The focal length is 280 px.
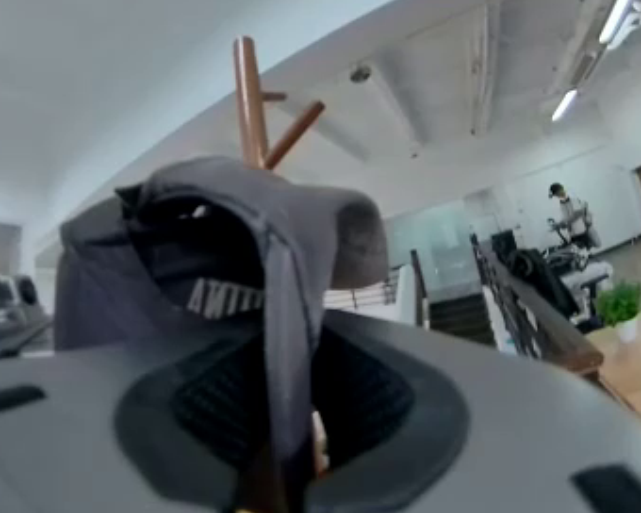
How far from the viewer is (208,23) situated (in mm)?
1183

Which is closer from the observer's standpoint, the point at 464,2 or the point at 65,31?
the point at 464,2

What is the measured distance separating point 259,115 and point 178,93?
148.1cm

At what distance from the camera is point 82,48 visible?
1503mm

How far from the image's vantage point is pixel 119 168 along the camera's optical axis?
1584 millimetres

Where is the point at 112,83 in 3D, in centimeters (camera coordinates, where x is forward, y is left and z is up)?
(168.1, 172.8, 129.6)

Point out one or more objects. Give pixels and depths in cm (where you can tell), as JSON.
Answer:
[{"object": "cap", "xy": [219, 244]}, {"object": "rack", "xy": [261, 125], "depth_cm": 24.9}]

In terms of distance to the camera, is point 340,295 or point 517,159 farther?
point 340,295

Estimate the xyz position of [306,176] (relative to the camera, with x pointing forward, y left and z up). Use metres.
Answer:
(6.199, 0.313, 1.777)

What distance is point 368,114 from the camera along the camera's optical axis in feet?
13.816

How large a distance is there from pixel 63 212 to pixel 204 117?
7.762ft

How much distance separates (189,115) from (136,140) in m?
0.598

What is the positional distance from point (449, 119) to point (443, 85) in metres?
1.330

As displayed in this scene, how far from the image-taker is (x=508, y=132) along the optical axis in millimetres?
5193

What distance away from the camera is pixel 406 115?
4.339 m

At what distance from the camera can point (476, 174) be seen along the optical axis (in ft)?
18.791

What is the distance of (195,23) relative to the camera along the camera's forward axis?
121.6cm

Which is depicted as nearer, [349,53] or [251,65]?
[251,65]
